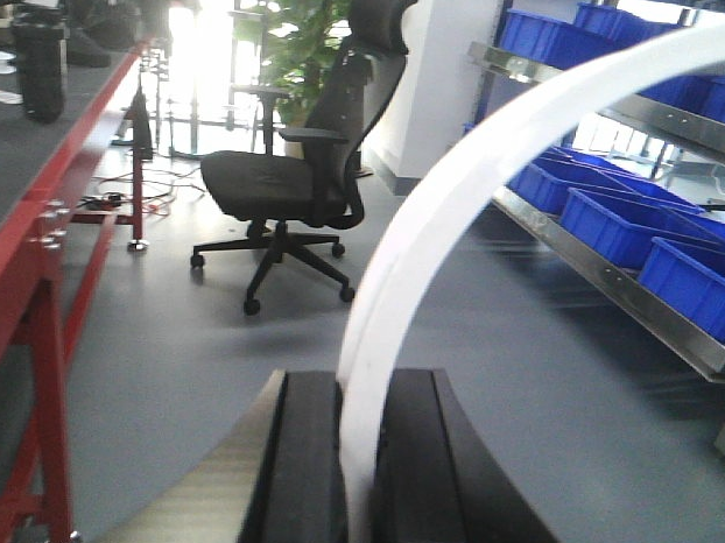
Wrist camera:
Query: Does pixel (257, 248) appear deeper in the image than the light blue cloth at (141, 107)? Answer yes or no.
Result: This image doesn't seem to have a light blue cloth in it.
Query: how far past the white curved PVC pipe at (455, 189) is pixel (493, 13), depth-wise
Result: 2.65 metres
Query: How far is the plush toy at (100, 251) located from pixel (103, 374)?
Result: I can't find the plush toy in this picture.
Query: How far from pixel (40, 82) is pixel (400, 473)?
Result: 1.21 metres
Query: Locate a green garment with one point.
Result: I'd need a view that shows the green garment, and this one doesn't.
